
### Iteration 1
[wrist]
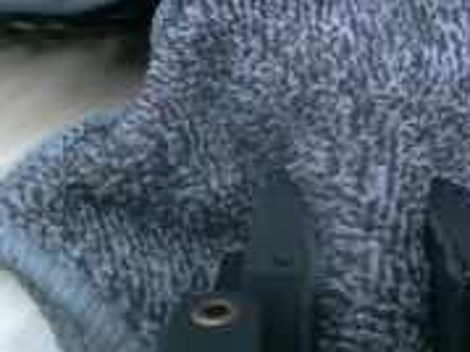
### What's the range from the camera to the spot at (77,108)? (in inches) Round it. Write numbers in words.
six inches

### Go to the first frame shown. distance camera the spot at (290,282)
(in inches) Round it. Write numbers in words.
three inches


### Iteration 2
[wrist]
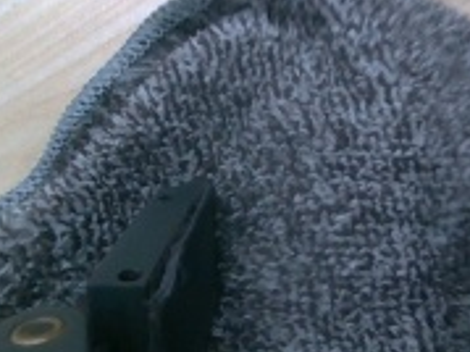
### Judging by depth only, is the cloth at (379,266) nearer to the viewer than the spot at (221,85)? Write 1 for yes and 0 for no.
1

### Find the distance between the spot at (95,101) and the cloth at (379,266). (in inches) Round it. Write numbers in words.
three inches

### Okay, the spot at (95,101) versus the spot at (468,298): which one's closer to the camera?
the spot at (468,298)

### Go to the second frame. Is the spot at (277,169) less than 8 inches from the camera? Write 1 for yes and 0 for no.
1

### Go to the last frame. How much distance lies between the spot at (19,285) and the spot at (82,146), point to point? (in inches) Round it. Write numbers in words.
one inch

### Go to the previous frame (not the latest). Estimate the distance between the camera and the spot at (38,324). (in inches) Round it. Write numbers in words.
five inches

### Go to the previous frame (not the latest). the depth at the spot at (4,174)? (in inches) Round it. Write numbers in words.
six inches

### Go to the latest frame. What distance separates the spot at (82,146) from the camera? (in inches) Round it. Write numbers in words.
five inches

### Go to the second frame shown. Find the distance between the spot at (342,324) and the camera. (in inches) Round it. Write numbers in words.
four inches

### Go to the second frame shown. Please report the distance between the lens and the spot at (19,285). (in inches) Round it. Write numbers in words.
four inches

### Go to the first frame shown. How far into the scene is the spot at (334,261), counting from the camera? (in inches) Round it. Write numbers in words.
three inches

